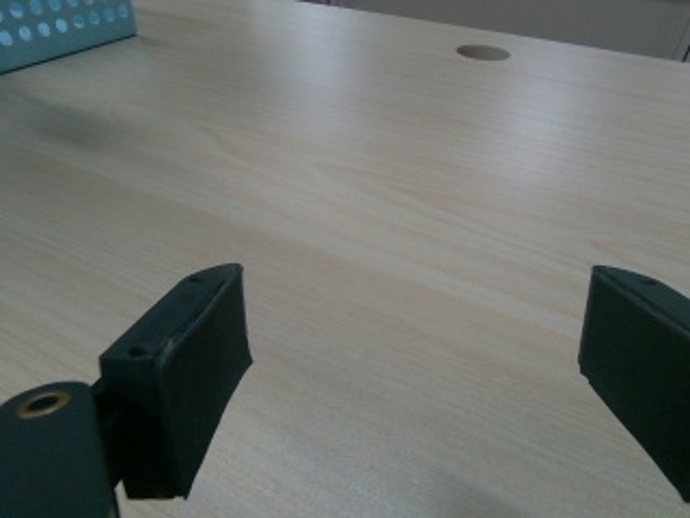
[request] Estimate the camera's range to the surface at (x=255, y=350).
[reply] around 158 mm
[request] Who's farther from the camera here, the surface at (x=261, y=260) or the surface at (x=333, y=443)?
[reply] the surface at (x=261, y=260)
[request] What's the range from the camera to the surface at (x=48, y=52)?
[reply] around 380 mm
[request] The surface at (x=337, y=346) closer than the surface at (x=522, y=29)? (Y/N)
[reply] Y
[request] Along the viewing direction, how far away is the surface at (x=602, y=229)?
[reply] around 211 mm
[request] Tell me how far it is between the surface at (x=337, y=346) and the surface at (x=602, y=229).
[reply] around 140 mm
[request] distance from the surface at (x=333, y=443) to the surface at (x=261, y=260)?
[reply] around 86 mm
